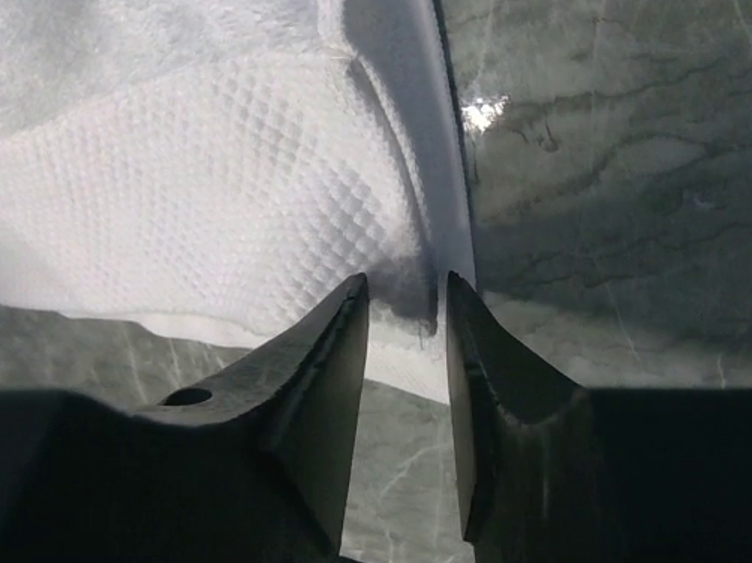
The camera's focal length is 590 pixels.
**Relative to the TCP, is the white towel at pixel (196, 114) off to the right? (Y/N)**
N

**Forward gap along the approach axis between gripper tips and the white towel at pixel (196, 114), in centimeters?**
3.4

